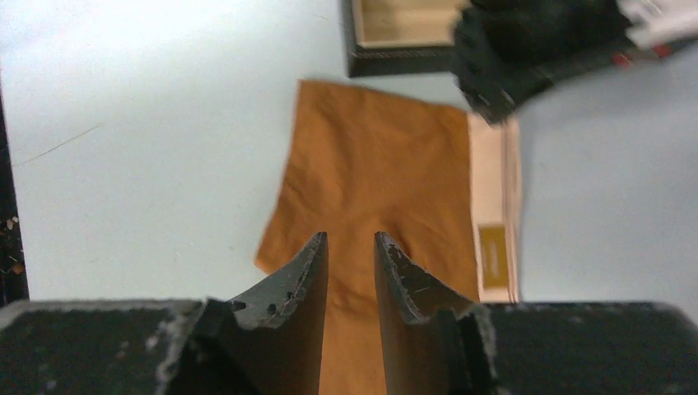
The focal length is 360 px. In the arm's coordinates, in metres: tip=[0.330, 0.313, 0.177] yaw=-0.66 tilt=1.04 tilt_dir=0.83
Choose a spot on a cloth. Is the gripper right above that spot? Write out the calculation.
Cloth: at (376, 177)
Where the gripper would land: (327, 245)
Offset right in the image ≈ 0.043 m
Offset up in the image ≈ 0.060 m
Image right, in the arm's axes = (cos(yaw), sin(yaw)) = (cos(-0.66), sin(-0.66)) = (0.790, -0.613)
Image up, in the arm's axes = (-sin(yaw), cos(yaw)) = (0.613, 0.790)
Move = offset right × image right + offset up × image up = 0.043 × (0.790, -0.613) + 0.060 × (0.613, 0.790) = (0.071, 0.021) m
New position = tip + move = (0.330, 0.313) + (0.071, 0.021) = (0.401, 0.334) m
Length of the move = √(0.071² + 0.021²) = 0.074 m
Lined up (within 0.02 m)? 0.074 ≥ 0.02, so no
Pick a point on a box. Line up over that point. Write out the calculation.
Box: at (398, 30)
Where the gripper would land: (327, 245)
Offset right in the image ≈ 0.064 m
Offset up in the image ≈ 0.199 m
Image right, in the arm's axes = (cos(yaw), sin(yaw)) = (cos(-0.66), sin(-0.66)) = (0.790, -0.613)
Image up, in the arm's axes = (-sin(yaw), cos(yaw)) = (0.613, 0.790)
Move = offset right × image right + offset up × image up = 0.064 × (0.790, -0.613) + 0.199 × (0.613, 0.790) = (0.173, 0.118) m
New position = tip + move = (0.330, 0.313) + (0.173, 0.118) = (0.503, 0.431) m
Length of the move = √(0.173² + 0.118²) = 0.209 m
Already lined up (within 0.02 m)? 0.209 ≥ 0.02, so no
